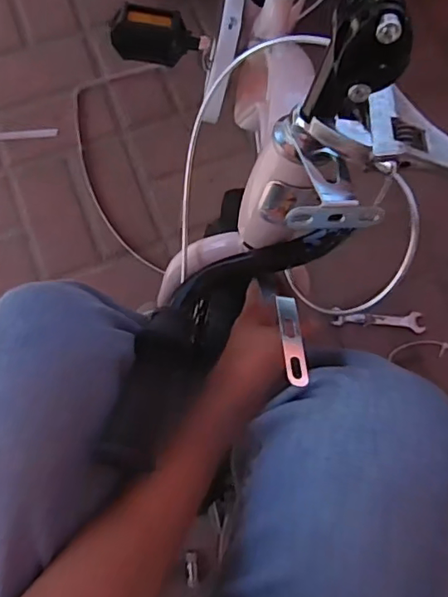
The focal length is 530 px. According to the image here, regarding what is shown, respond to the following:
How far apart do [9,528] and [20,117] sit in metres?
0.698

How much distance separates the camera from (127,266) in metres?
0.834

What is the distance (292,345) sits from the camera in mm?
372

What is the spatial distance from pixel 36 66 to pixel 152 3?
23.5cm

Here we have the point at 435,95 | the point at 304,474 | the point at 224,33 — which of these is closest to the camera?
the point at 304,474

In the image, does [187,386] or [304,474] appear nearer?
[304,474]

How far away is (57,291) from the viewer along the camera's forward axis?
1.181ft

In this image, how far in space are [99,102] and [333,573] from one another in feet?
2.495

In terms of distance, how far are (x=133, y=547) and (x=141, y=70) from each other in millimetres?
773

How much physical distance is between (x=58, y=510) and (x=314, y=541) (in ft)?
0.519

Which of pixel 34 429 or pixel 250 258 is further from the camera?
pixel 250 258

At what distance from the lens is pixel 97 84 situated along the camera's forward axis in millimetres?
853

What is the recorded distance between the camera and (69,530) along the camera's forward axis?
349 mm

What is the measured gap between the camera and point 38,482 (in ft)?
1.062

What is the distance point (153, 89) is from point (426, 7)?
0.508m

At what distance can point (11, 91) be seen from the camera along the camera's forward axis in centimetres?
82.5

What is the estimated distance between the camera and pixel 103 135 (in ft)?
2.783

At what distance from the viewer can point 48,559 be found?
339 mm

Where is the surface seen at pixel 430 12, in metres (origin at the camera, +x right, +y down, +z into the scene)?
(0.362, -0.512, 0.964)

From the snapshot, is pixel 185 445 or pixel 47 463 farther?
pixel 185 445

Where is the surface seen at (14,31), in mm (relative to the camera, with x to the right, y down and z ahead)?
(-359, -459, 841)

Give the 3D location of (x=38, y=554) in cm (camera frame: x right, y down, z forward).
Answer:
(-11.7, 15.9, 33.4)

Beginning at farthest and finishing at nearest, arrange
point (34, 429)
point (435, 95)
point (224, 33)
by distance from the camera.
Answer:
point (435, 95)
point (224, 33)
point (34, 429)
